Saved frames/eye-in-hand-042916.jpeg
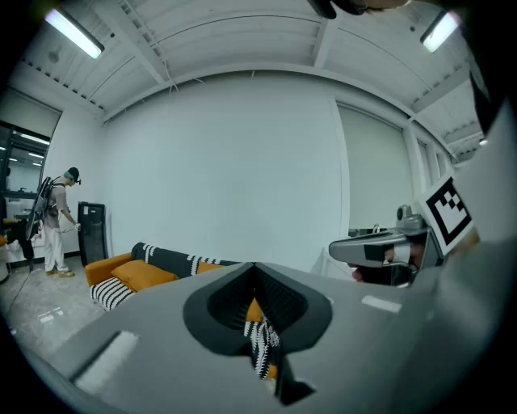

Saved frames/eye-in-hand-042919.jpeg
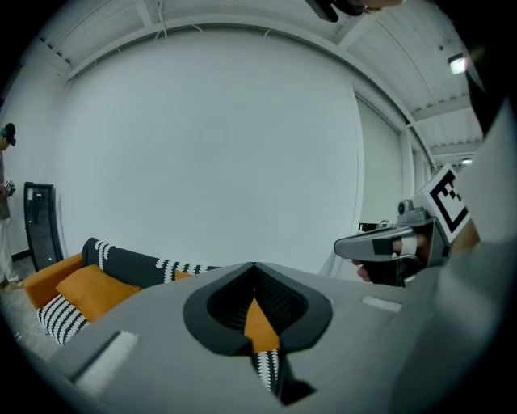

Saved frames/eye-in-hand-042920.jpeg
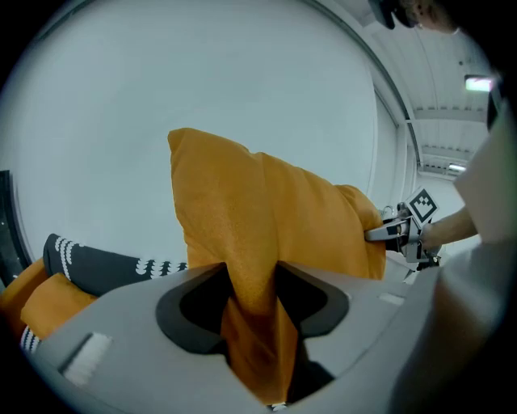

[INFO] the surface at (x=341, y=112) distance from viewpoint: 516 millimeters.
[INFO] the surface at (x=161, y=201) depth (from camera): 349 millimeters.
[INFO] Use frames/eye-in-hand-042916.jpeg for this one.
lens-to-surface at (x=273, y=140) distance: 1029 millimeters.
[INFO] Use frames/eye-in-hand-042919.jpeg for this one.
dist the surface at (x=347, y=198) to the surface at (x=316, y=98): 804 millimeters.
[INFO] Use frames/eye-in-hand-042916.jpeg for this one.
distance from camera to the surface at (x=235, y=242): 1012 millimeters.
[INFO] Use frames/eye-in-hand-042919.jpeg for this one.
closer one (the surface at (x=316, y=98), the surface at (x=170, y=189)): The surface at (x=170, y=189).
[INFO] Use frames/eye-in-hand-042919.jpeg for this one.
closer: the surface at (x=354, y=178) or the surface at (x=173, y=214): The surface at (x=173, y=214).
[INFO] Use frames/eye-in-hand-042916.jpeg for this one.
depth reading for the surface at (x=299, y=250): 984 millimeters.
